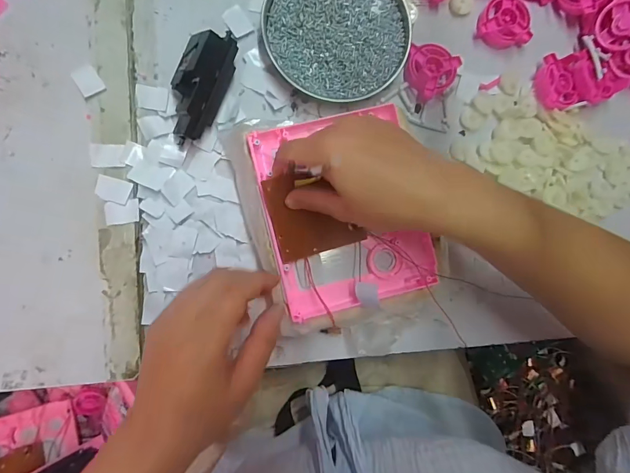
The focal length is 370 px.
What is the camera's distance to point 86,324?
1.062ft

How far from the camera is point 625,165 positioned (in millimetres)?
387

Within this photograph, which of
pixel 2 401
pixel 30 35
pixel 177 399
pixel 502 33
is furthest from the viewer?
pixel 2 401

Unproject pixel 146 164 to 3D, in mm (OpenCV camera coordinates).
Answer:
(-151, -65, 331)

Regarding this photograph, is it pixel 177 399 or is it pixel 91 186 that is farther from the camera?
pixel 91 186

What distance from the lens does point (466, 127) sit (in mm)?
372

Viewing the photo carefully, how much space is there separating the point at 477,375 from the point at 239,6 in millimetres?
737

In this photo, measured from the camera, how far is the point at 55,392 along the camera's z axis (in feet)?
2.041

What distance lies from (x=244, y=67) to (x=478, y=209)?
250 mm

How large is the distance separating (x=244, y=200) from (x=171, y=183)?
0.072 meters

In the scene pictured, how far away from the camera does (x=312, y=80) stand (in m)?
0.348

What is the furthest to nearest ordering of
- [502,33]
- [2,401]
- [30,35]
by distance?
[2,401] > [502,33] > [30,35]

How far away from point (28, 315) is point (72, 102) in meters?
0.187

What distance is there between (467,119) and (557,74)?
9.6 centimetres

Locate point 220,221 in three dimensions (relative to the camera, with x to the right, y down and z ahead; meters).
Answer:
(-0.088, -0.014, 0.343)

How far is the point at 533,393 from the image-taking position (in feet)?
2.416

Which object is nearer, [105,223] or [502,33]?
[105,223]

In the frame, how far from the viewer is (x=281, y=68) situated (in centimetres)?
34.1

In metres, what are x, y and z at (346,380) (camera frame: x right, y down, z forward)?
(0.034, 0.155, 0.408)

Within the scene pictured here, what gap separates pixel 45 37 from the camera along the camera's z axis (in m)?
0.324

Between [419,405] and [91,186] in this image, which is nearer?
[91,186]

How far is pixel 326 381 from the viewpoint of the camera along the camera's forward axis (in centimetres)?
41.8

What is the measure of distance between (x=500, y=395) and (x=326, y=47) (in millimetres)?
708
